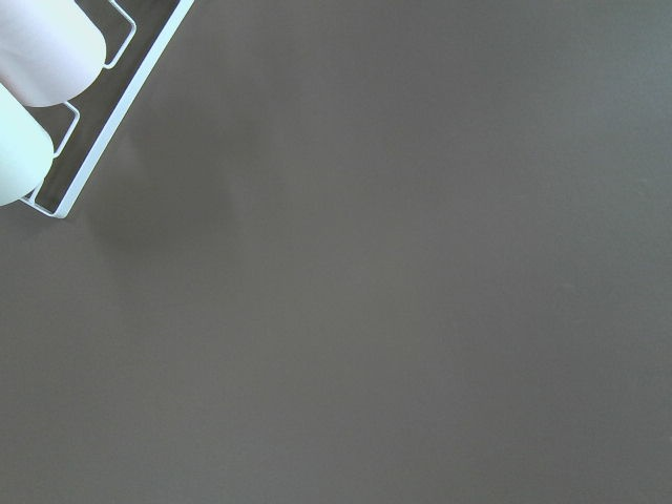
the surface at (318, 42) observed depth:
35.1 centimeters.
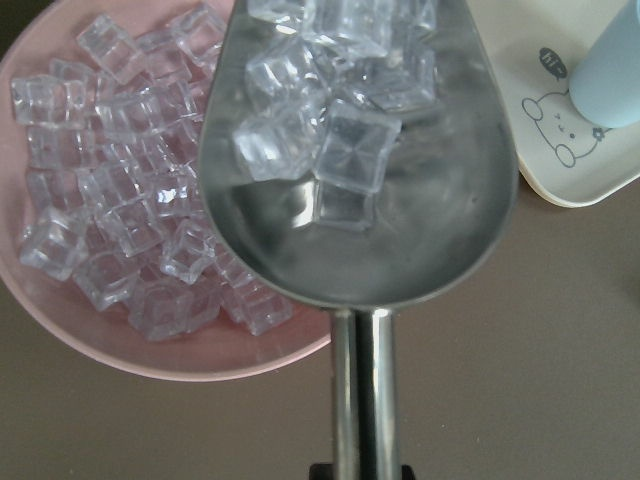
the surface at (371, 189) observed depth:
13.6 centimeters.
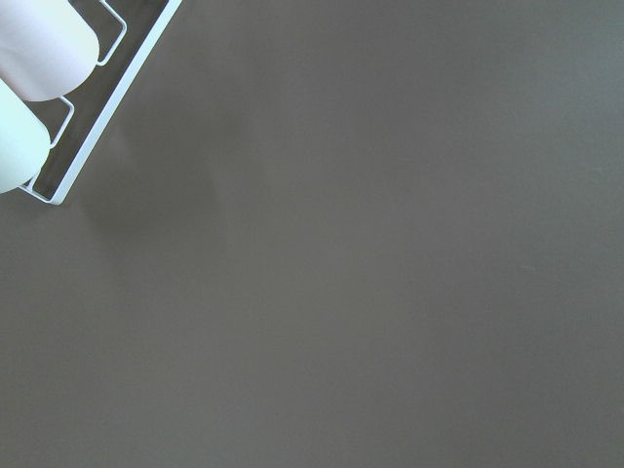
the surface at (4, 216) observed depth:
34.7 centimeters.
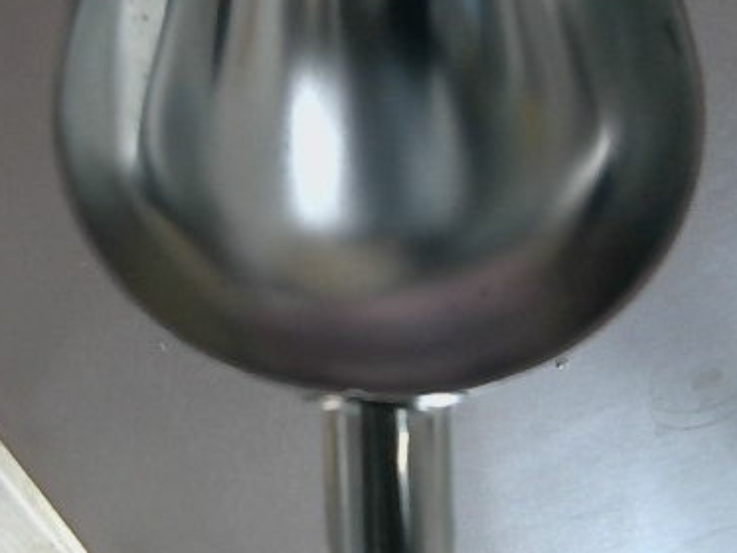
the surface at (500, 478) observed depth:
52.3 centimeters.
